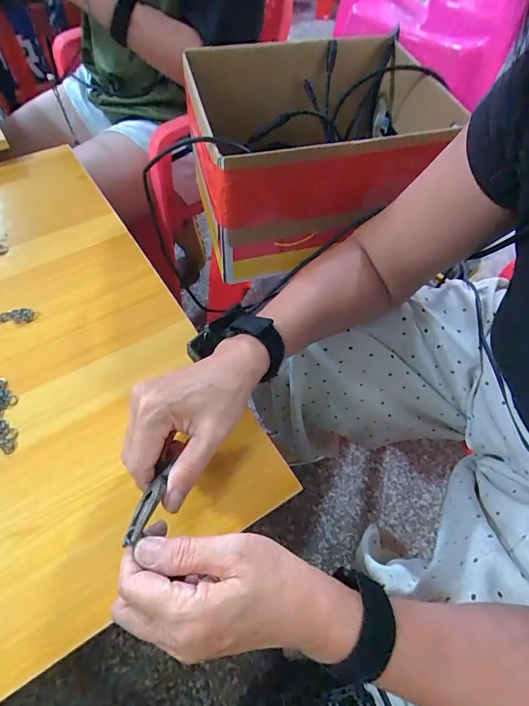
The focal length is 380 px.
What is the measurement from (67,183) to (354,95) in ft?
1.343

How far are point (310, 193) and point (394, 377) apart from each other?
0.790 feet

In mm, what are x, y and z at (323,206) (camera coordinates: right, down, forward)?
(68, -169, 438)

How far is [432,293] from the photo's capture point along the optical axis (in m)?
0.478

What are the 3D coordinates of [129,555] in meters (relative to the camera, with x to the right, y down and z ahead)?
(-0.079, 0.119, 0.224)

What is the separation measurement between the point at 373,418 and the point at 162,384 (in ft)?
1.180

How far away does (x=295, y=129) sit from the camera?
52.6 cm

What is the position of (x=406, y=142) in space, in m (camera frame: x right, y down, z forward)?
(0.146, -0.215, 0.391)

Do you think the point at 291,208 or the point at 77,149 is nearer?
the point at 291,208

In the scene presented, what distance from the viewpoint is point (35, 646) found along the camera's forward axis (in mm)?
268

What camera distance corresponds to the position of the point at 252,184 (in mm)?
376

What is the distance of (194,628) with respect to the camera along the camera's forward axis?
0.202m

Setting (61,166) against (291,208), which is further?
(61,166)

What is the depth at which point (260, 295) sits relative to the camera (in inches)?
25.94

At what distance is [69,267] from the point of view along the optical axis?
1.486 feet

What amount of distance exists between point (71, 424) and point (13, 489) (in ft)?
0.219

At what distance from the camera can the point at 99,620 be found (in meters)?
0.279

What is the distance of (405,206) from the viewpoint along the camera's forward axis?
1.143 feet

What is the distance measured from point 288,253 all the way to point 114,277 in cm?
21.4

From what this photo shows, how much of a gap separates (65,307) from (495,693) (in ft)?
1.593

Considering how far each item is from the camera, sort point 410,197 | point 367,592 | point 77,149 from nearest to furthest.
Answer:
point 367,592 → point 410,197 → point 77,149

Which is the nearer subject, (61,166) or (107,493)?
(107,493)

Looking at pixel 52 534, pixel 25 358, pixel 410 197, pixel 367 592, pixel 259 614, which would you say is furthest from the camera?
pixel 25 358
